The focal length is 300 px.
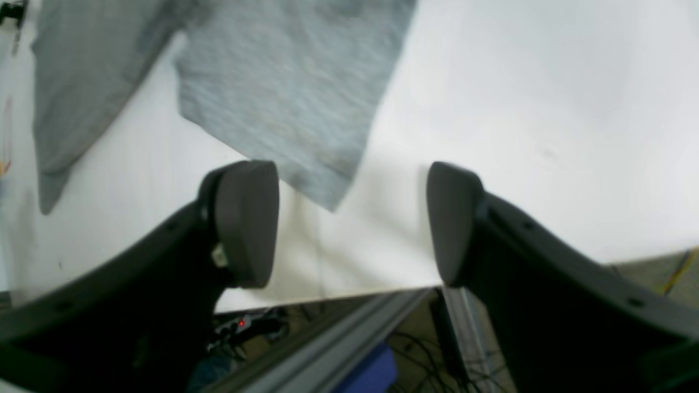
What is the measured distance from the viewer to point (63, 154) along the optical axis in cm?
42.7

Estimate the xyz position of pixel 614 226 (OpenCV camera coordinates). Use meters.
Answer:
(0.103, 0.012, 0.116)

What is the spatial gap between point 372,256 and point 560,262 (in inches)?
4.70

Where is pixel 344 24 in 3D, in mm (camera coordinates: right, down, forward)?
(-3, -100, 174)

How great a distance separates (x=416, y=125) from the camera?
156mm

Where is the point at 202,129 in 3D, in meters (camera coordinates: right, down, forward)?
(-0.127, -0.058, 0.258)

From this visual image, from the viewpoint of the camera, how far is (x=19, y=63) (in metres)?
0.561

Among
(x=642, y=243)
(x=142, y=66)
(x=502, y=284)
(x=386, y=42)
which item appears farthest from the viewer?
(x=142, y=66)

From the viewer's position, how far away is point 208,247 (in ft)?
0.258

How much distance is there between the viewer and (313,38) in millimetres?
186

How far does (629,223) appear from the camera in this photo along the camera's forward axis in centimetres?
11.3

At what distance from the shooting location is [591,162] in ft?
0.389

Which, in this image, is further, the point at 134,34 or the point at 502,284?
the point at 134,34

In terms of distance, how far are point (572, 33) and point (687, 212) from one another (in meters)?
0.080

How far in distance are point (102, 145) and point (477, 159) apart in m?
0.434

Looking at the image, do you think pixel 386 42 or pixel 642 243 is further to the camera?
pixel 386 42

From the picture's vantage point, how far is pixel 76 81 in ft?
1.295

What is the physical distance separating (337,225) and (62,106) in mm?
499

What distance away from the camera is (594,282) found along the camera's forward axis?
5.4cm

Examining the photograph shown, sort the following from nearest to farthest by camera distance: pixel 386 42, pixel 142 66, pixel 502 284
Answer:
pixel 502 284
pixel 386 42
pixel 142 66

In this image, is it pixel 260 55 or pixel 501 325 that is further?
pixel 260 55

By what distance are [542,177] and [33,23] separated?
2.597 feet
